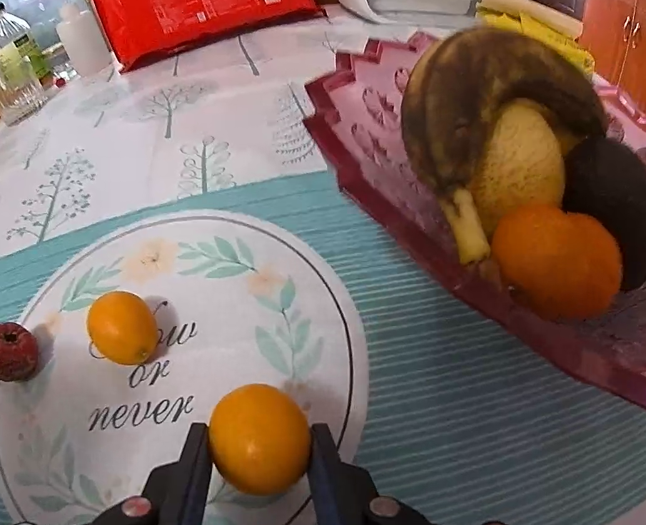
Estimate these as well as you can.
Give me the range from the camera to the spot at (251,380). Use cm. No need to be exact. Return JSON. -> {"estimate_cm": 15}
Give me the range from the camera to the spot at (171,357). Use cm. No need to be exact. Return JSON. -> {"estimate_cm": 16}
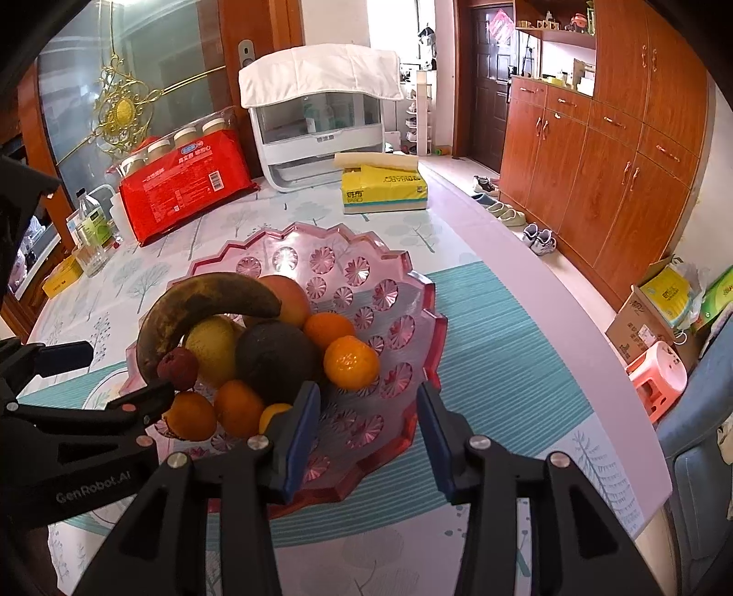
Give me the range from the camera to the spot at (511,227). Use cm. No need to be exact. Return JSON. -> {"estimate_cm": 174}
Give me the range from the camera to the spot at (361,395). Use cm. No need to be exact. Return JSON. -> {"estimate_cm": 21}
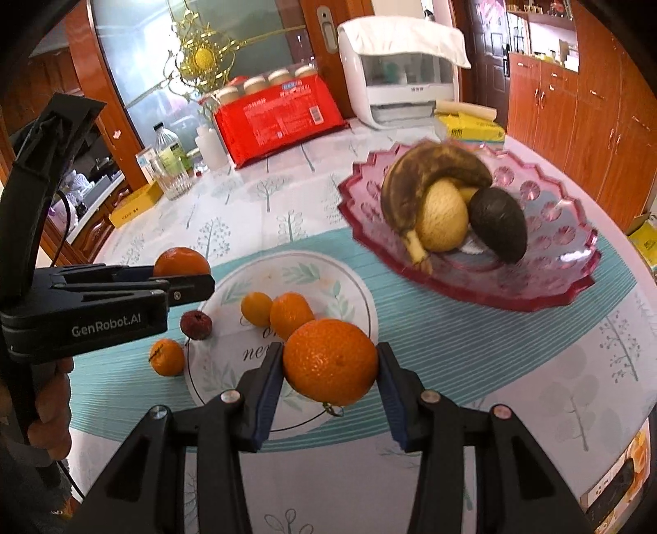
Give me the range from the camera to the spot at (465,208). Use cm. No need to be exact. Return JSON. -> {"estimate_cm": 20}
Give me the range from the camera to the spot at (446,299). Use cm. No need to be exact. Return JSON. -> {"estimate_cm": 21}
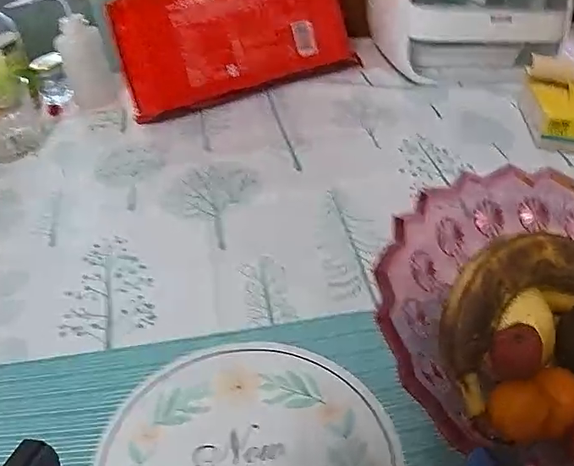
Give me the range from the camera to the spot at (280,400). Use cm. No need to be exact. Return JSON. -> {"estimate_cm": 34}
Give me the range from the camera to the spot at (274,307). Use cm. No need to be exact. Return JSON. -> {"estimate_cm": 40}
